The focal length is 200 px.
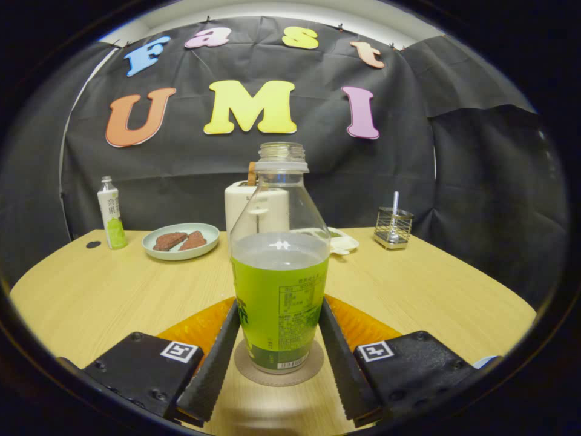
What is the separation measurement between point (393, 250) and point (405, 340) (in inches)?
18.14

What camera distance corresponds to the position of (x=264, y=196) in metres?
0.108

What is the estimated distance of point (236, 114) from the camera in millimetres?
555

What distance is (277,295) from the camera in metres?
0.098

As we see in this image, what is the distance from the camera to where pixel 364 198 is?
2.363ft

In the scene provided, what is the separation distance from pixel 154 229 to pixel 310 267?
678 millimetres

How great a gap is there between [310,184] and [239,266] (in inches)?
23.31

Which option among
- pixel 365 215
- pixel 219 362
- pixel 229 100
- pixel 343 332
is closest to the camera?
pixel 219 362

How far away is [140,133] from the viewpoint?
0.473 metres

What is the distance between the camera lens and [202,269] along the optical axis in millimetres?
338

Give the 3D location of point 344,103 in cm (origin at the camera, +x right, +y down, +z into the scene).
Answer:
(21.7, -51.3, 61.1)

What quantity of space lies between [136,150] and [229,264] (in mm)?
582

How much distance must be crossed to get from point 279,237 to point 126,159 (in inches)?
29.11

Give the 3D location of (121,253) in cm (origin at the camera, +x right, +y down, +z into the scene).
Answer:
(-42.7, 10.1, 34.6)

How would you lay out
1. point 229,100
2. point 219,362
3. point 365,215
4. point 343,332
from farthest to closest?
1. point 365,215
2. point 229,100
3. point 343,332
4. point 219,362

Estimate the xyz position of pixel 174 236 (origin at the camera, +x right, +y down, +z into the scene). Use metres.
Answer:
(-0.299, 0.054, 0.438)

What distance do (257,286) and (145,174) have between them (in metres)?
0.672

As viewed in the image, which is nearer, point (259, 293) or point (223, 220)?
point (259, 293)

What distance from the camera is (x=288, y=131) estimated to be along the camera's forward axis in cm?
60.5

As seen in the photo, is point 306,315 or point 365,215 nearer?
point 306,315

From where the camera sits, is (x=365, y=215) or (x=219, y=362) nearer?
(x=219, y=362)

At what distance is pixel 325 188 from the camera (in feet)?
2.230

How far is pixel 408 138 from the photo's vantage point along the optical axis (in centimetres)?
69.4
